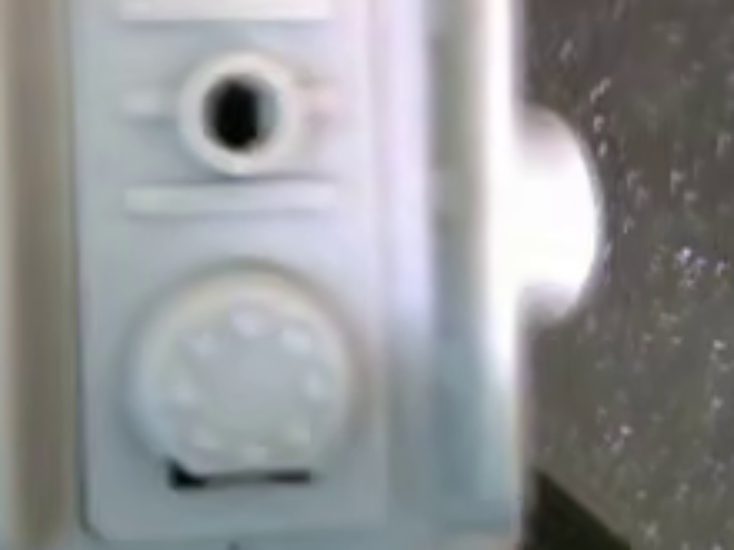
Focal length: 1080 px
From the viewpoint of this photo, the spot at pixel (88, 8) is 6 cm away.
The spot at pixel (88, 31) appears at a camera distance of 6 cm.
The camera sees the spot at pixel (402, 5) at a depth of 7 cm.
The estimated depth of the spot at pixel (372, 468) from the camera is 7 cm.
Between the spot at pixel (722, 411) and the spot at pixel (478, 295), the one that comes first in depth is the spot at pixel (478, 295).
